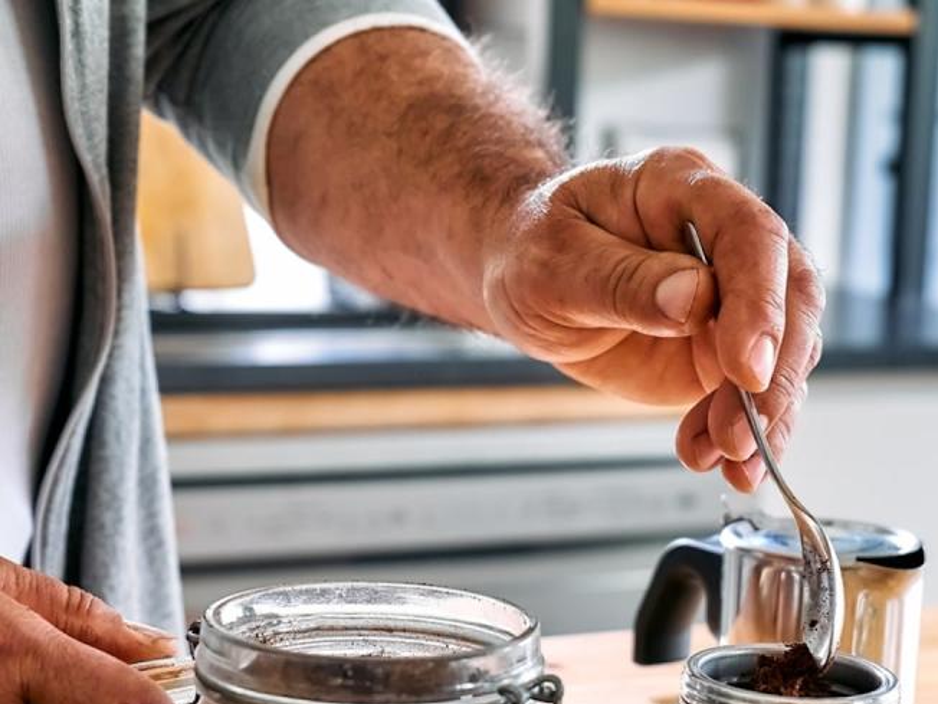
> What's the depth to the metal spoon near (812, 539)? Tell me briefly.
Close to 81.5 centimeters.
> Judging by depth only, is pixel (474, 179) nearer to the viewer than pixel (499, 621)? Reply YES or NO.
NO
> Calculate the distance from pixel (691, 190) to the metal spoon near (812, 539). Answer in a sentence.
They're about 11.2 centimeters apart.
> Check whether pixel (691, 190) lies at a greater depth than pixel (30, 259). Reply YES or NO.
NO
